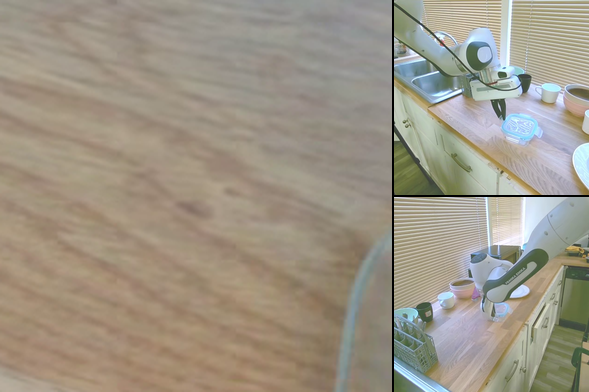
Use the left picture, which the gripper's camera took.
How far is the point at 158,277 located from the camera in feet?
0.653

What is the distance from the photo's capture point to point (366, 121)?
21.2cm

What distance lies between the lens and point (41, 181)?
0.190m

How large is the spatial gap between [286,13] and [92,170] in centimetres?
4.7

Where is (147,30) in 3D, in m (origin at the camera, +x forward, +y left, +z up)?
(0.195, 0.008, 0.029)

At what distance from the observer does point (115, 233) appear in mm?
196

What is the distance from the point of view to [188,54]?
7.81 inches

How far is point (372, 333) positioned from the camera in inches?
8.01

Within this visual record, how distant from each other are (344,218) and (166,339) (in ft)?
0.135

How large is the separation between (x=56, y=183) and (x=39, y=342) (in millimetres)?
27

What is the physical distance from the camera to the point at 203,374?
0.203 m

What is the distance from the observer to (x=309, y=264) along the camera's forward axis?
0.210 meters

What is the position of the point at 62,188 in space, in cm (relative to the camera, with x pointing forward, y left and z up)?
(19.1, 2.3, 0.1)

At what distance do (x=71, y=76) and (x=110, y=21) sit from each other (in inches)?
0.48

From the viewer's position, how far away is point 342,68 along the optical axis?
0.210 m

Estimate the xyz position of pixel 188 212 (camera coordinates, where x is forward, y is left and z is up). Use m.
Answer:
(0.200, 0.001, -0.003)
